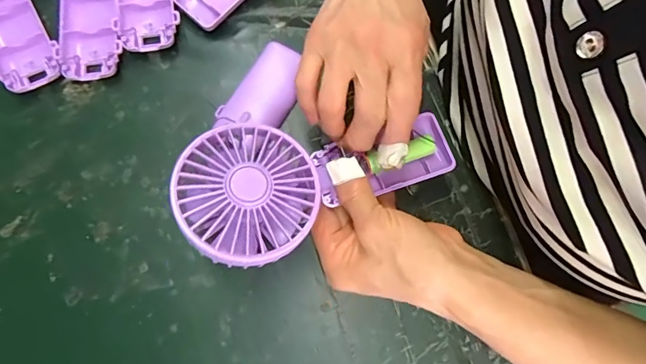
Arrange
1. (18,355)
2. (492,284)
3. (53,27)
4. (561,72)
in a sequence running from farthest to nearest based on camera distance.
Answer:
1. (53,27)
2. (18,355)
3. (492,284)
4. (561,72)

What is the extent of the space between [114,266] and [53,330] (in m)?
0.060

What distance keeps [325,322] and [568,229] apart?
0.172m

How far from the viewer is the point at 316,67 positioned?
0.843 ft

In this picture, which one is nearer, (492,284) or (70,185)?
(492,284)

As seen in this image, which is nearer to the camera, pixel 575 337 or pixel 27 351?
pixel 575 337

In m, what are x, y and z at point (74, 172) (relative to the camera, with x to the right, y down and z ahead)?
(-0.193, -0.008, 0.323)

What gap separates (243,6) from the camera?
34.7 cm

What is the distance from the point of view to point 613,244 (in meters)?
0.202

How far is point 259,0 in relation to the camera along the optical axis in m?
0.350

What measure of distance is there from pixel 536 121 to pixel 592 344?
0.130 meters

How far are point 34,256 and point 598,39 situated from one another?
1.247ft

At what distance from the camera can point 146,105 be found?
33.3 centimetres

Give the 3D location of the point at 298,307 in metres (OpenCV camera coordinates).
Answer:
(-0.018, 0.091, 0.311)

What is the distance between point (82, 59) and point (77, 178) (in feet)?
0.322

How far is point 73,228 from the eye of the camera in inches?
12.42

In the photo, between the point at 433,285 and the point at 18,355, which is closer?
the point at 433,285

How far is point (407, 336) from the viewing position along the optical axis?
1.000 feet

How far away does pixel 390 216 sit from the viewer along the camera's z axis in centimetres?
24.0

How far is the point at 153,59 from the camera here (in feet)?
1.112

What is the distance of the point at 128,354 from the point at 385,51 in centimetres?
26.9

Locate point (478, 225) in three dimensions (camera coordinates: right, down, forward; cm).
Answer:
(11.7, 3.3, 32.0)

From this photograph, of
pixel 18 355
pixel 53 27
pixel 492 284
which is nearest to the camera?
pixel 492 284
